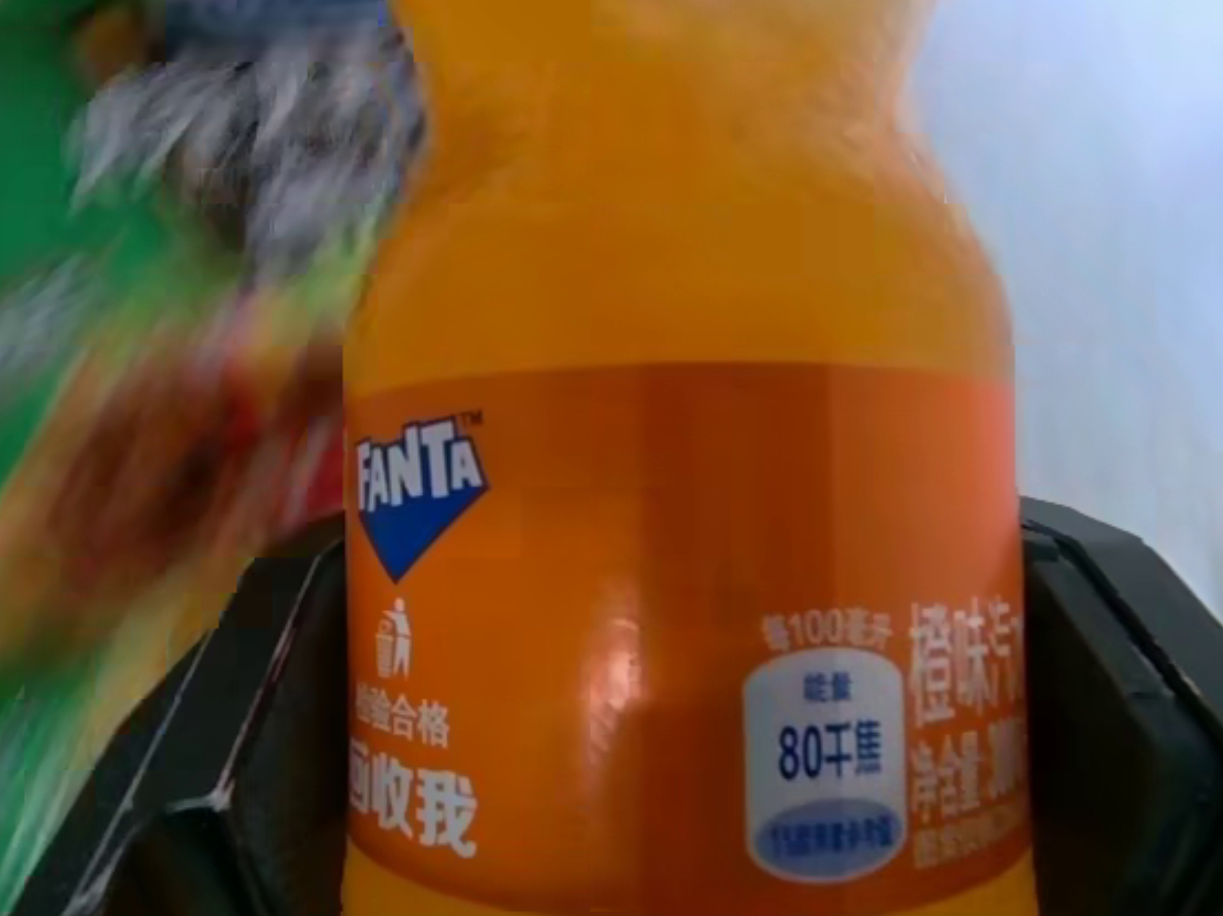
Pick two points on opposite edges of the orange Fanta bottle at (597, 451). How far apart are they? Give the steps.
Physical span ≈ 5.4 cm
Endpoints: (348, 451), (1014, 451)
Apparent span = 1014 - 348 = 666 px
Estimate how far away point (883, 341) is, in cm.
6.3
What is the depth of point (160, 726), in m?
0.062
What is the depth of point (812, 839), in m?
0.057
